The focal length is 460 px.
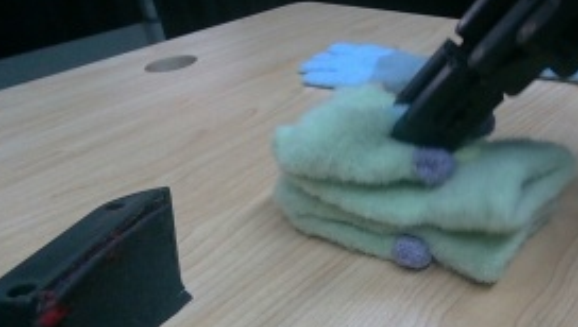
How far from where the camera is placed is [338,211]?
19.2cm

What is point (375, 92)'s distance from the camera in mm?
203

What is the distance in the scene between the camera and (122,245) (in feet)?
0.25

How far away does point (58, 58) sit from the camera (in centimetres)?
161.9

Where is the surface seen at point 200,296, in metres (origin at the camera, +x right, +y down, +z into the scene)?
(-0.034, 0.053, 0.188)

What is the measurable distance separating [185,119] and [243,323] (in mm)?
205

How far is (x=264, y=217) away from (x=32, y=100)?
0.30m

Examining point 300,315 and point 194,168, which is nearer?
point 300,315

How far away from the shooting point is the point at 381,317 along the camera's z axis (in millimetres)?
162

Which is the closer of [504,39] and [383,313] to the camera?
[504,39]

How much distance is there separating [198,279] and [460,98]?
127 mm

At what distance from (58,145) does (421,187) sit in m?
0.27

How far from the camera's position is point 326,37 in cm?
49.0

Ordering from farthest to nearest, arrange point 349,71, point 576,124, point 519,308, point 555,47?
1. point 349,71
2. point 576,124
3. point 519,308
4. point 555,47

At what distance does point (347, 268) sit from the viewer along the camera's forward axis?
0.612ft

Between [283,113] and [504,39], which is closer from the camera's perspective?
[504,39]

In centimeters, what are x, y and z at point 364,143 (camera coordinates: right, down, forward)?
(3.0, -0.8, 18.0)

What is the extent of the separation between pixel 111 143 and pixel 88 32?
4.992ft

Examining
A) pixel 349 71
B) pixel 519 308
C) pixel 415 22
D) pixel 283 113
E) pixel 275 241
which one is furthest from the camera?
pixel 415 22

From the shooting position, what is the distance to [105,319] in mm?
72

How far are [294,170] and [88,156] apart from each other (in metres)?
0.18

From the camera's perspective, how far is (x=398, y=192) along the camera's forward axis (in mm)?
178

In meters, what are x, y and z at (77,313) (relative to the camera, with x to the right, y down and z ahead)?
(-0.029, 0.021, 0.066)
